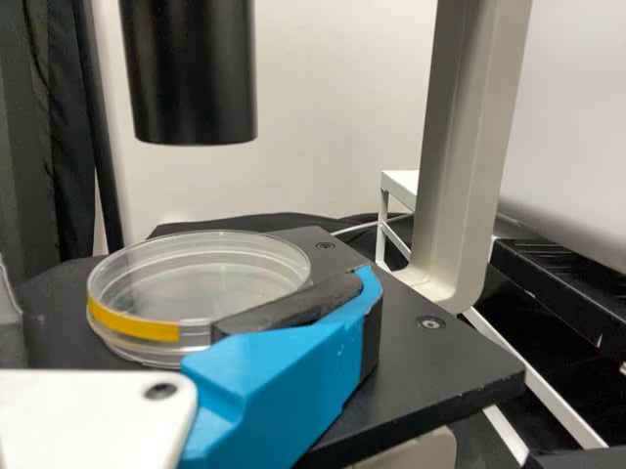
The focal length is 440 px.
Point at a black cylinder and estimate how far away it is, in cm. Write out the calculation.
Location: (192, 72)
Endpoints: (127, 74), (255, 70)
Size in the image = √((255 - 127)² + (74 - 70)²) = 128 px
Actual size ≈ 4.0 cm
Depth = focal length · actual size / size in the image = 440 · 4.0 / 128 = 13.8 cm
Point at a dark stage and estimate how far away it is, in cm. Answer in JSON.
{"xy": [429, 366], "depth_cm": 16.6}
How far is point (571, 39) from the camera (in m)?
0.278
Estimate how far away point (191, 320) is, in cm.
15.1
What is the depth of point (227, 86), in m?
0.140
